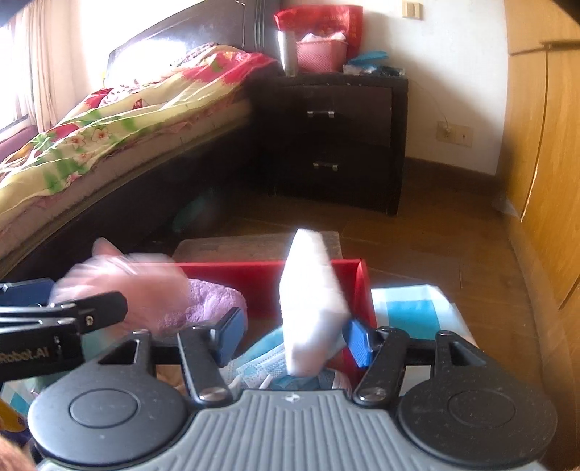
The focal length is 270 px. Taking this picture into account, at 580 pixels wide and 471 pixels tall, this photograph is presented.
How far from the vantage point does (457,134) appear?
928 mm

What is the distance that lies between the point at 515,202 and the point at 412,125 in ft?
1.800

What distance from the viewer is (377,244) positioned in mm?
790

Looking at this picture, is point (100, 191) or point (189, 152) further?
point (189, 152)

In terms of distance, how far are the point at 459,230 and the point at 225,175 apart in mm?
826

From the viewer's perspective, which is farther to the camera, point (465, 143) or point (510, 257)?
point (465, 143)

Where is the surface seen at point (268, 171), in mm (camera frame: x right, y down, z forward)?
(-96, -313, 1017)

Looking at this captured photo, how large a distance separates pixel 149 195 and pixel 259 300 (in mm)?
504

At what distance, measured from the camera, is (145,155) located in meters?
0.551

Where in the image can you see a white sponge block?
[308, 300]

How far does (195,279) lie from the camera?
0.834 feet

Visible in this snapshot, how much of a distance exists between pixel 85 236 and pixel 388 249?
79.0 centimetres

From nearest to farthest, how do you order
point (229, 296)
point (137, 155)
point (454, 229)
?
point (229, 296), point (137, 155), point (454, 229)

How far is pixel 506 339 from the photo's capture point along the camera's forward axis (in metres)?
0.466

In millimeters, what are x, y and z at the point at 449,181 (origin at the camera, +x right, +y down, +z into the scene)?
(705, -319, 1040)

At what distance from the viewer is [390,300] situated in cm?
27.7

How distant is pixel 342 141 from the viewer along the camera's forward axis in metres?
0.820

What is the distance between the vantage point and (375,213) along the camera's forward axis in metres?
0.921
